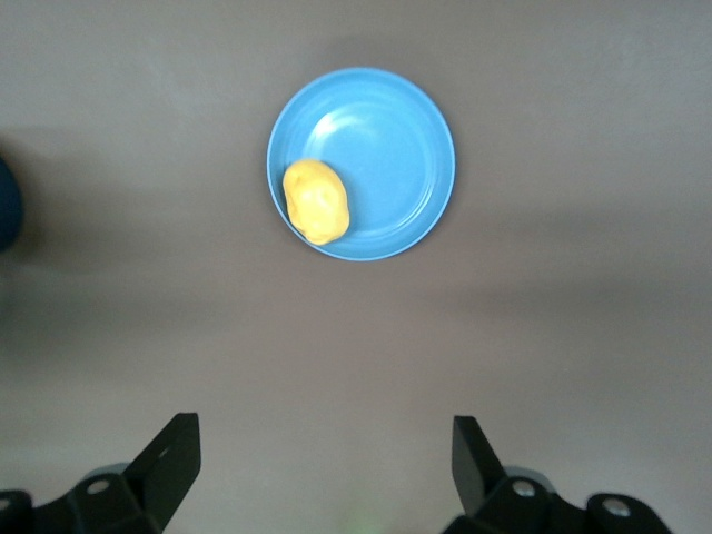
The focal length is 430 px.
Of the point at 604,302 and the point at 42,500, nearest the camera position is the point at 604,302.
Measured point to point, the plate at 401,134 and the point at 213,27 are 9 in apart.
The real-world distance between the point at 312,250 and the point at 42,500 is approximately 23 in.
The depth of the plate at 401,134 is 18 in.
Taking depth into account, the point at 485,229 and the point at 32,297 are 23 in apart.
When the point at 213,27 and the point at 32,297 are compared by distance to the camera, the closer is the point at 213,27.
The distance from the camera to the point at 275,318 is 21 in.
